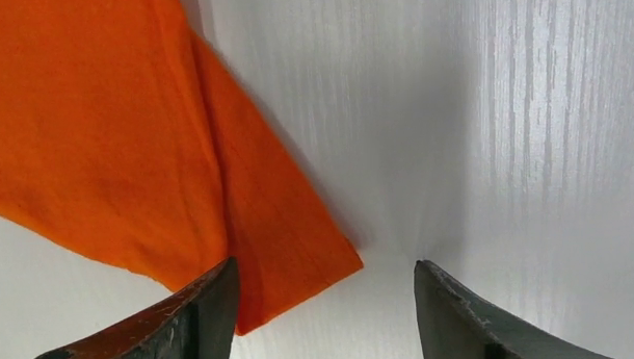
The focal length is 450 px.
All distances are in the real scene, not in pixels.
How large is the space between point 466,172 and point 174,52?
0.304 feet

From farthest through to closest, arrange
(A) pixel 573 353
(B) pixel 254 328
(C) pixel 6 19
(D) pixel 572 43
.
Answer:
(B) pixel 254 328, (C) pixel 6 19, (D) pixel 572 43, (A) pixel 573 353

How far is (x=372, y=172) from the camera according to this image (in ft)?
0.461

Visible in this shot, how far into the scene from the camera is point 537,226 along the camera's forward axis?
0.137 meters

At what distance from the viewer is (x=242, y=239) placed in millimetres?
153

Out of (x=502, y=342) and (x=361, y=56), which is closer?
(x=502, y=342)

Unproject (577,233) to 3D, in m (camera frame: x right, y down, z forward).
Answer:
(0.081, 0.017, 0.135)

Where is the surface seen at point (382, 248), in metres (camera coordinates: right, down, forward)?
(0.022, 0.023, 0.150)

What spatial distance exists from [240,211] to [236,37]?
0.177ft

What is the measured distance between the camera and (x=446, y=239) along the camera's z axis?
0.474 ft

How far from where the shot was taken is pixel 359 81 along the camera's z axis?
0.431 ft

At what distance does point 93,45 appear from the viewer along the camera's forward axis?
0.447 ft

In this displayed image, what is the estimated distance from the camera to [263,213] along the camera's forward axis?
0.148 m

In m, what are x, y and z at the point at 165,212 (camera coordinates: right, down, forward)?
(-0.050, 0.011, 0.152)

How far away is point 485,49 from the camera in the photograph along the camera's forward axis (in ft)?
0.399

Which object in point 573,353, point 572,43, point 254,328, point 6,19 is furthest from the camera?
point 254,328

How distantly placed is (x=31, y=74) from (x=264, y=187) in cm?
7.9

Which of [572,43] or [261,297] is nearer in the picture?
[572,43]

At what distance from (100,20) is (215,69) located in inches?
1.36

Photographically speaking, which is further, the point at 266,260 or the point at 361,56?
the point at 266,260

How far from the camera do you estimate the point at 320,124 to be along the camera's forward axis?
13.8 centimetres

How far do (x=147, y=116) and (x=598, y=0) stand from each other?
130 millimetres

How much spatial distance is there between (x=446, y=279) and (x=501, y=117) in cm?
4.9
